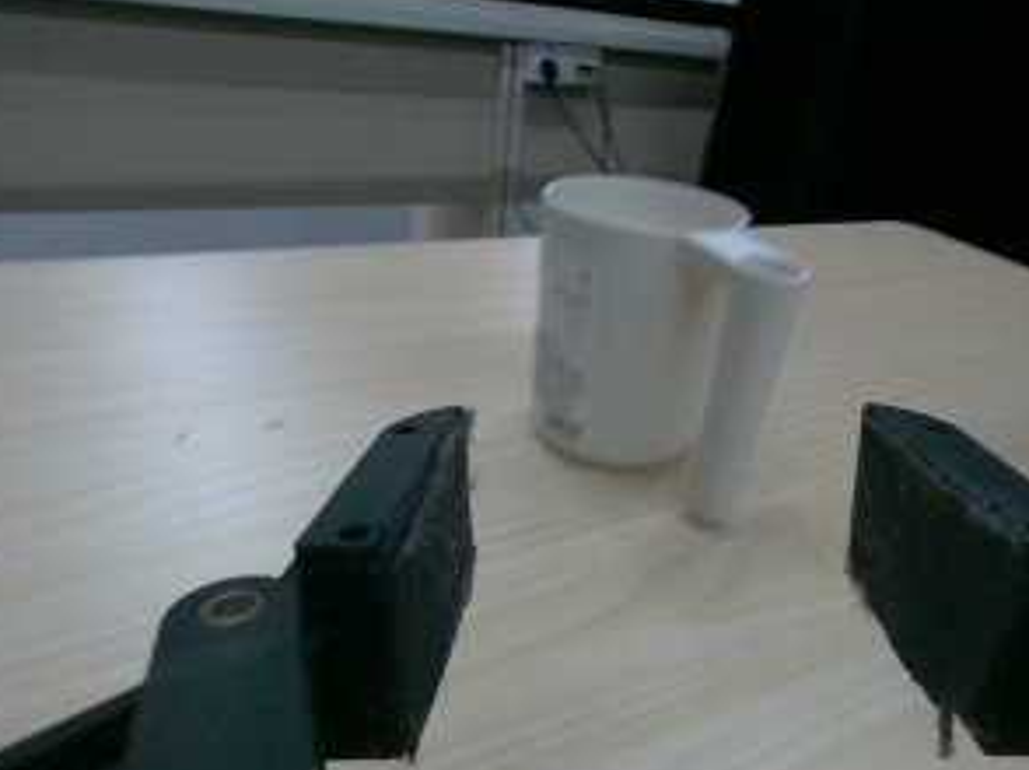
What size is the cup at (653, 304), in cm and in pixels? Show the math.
Actual size ≈ 11.4 cm
Endpoints: (602, 464), (691, 187)
Size in pixels = √((691 - 602)² + (464 - 187)²) = 291 px
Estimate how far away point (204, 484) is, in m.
0.247
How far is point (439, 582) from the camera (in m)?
0.085
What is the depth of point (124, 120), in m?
1.229
